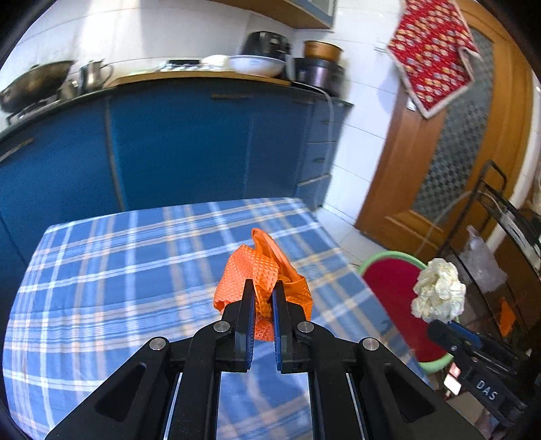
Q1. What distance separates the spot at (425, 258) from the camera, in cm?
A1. around 101.3 cm

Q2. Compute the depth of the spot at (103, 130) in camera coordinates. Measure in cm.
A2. around 33.8 cm

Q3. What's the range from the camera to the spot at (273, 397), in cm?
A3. around 14.8 cm

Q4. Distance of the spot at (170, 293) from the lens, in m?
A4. around 0.224 m

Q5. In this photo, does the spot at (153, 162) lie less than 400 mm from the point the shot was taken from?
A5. no

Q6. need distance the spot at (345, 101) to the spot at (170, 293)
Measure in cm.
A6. around 135.0 cm

